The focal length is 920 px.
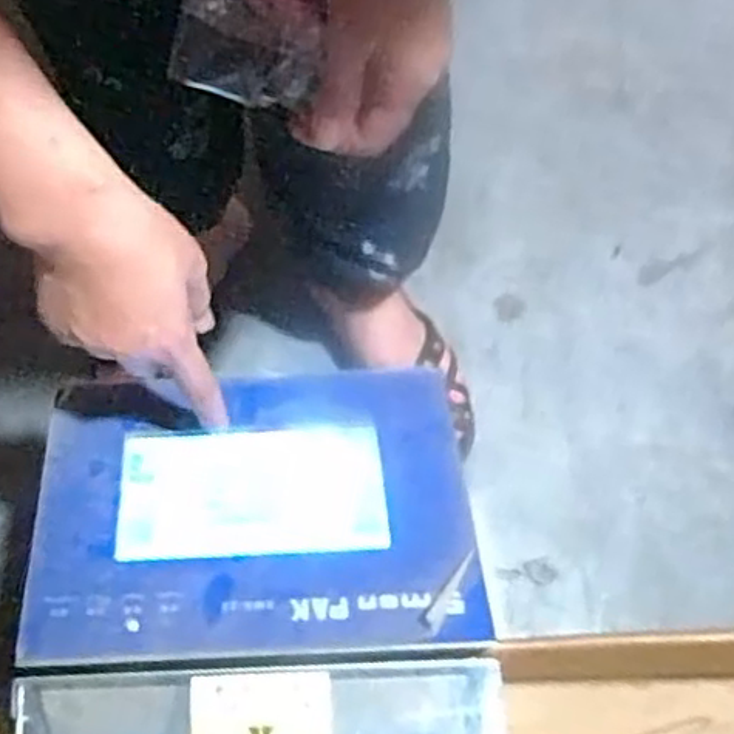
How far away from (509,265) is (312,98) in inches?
20.92

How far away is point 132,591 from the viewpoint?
1.616 feet

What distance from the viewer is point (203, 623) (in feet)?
1.56

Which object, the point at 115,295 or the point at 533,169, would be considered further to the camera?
the point at 533,169

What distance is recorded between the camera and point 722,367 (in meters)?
0.97

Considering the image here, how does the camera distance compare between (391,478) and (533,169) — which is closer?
(391,478)

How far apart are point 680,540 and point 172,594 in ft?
1.86

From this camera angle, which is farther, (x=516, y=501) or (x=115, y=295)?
(x=516, y=501)

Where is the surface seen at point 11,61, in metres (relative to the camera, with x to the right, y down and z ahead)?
(-0.147, -0.126, 0.374)

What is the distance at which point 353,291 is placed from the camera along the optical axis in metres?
0.78

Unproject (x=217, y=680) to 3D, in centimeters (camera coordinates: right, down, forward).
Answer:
(-7.7, 16.1, 45.9)

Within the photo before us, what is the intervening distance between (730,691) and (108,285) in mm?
645

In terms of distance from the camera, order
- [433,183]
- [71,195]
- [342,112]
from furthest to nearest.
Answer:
[433,183]
[342,112]
[71,195]

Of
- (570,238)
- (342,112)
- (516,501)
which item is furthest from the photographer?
(570,238)

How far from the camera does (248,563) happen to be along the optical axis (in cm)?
51.1

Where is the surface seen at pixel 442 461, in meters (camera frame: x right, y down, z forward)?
(0.044, 0.057, 0.557)

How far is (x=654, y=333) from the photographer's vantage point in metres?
0.98

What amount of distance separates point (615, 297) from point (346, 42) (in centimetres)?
58.8

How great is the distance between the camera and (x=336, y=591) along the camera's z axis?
49.6 cm

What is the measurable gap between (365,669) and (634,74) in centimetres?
85.3

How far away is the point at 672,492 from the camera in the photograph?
0.92 meters

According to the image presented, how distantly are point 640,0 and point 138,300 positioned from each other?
907mm

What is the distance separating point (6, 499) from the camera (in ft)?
2.87
